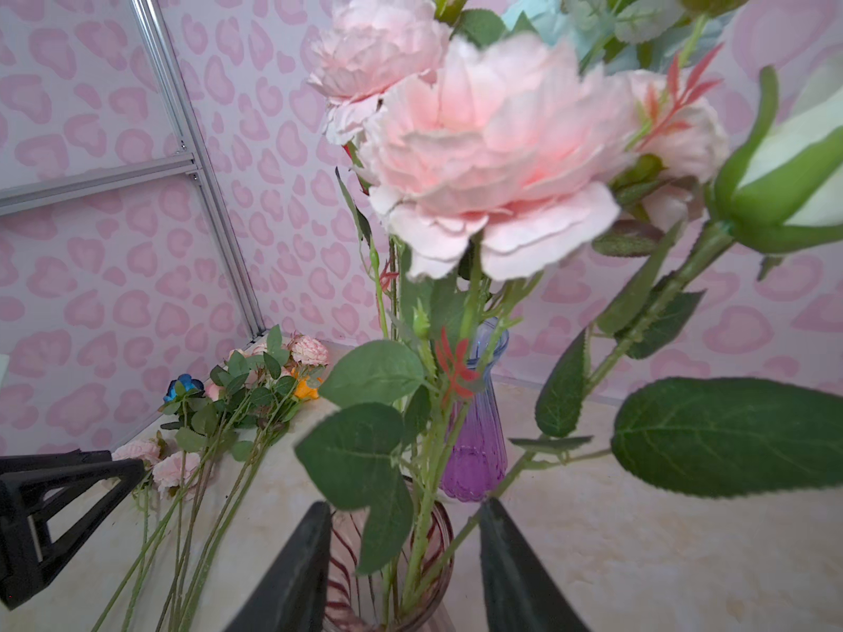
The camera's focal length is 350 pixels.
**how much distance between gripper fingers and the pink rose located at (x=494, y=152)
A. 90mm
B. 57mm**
A

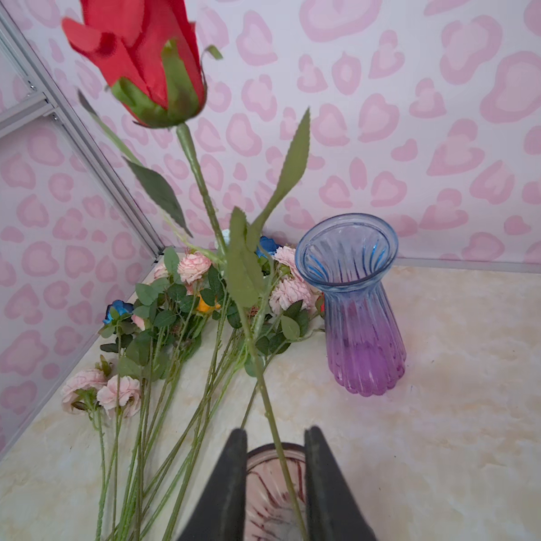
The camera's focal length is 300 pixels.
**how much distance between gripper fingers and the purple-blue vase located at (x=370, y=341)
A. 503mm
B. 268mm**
B

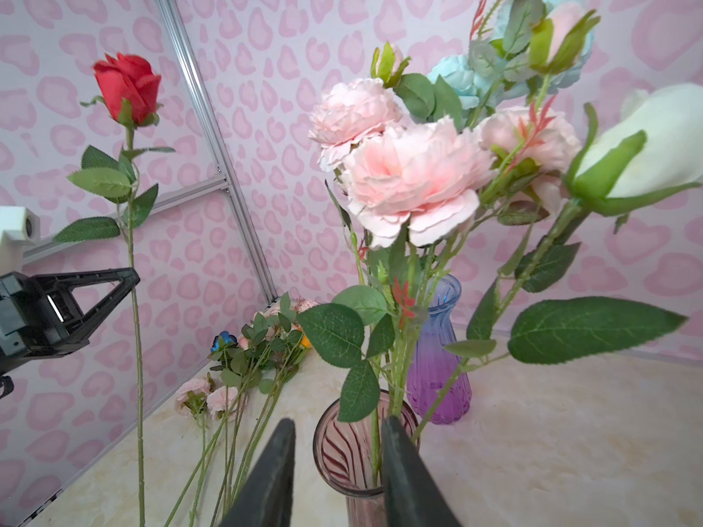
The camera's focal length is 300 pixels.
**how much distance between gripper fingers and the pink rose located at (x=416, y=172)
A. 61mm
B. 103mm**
B

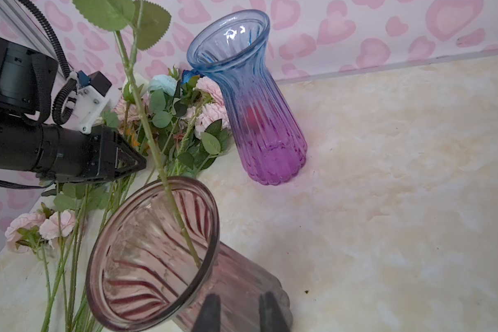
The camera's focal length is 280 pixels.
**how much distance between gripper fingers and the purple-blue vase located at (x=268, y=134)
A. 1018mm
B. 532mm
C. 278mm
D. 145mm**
C

